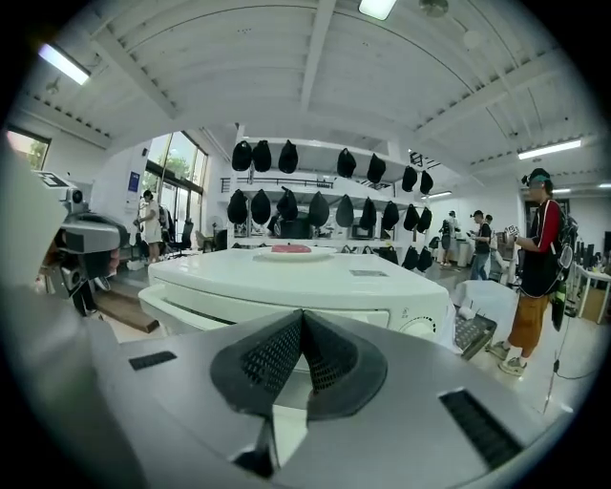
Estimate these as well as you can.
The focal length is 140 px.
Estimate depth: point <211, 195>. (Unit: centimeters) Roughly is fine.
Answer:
593
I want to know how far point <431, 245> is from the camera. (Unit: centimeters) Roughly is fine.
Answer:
422
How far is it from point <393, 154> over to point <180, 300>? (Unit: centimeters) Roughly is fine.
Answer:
270
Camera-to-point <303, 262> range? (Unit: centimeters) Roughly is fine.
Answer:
26
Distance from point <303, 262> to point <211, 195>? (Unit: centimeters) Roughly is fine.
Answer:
752
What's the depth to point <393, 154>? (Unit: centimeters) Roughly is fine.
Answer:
185
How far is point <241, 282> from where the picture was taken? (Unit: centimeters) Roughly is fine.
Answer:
16
